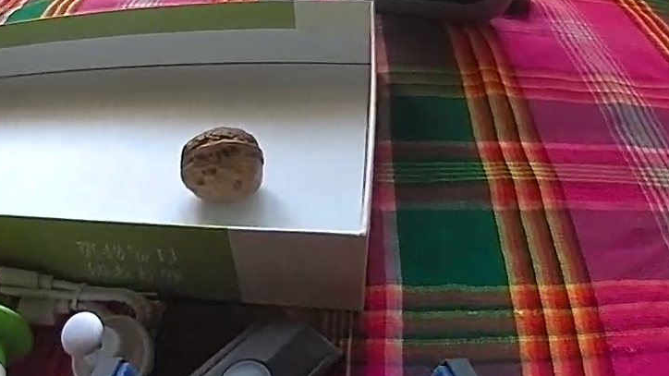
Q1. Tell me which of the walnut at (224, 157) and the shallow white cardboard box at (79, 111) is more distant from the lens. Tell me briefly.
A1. That's the shallow white cardboard box.

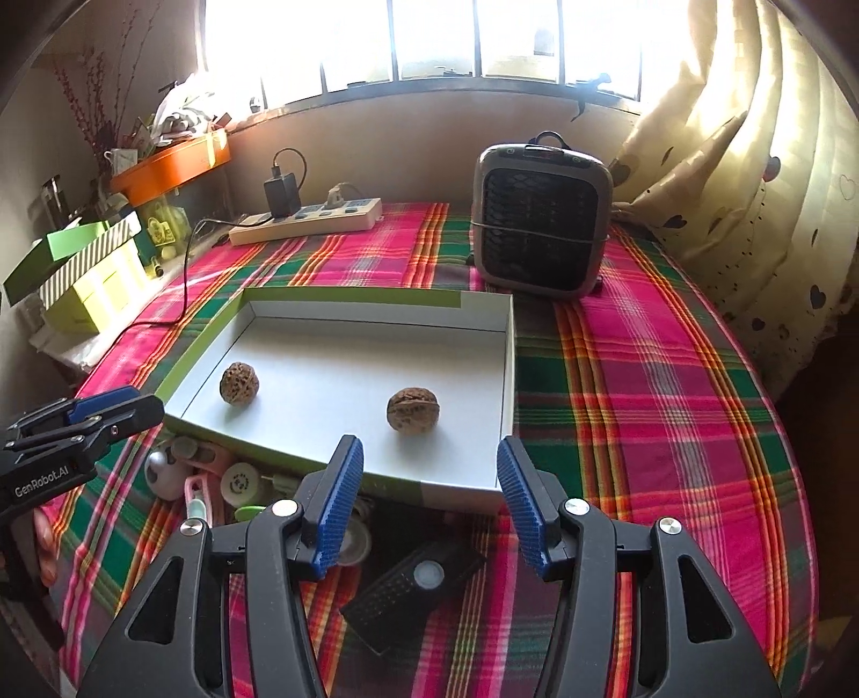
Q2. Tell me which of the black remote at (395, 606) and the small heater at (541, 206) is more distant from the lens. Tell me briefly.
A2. That's the small heater.

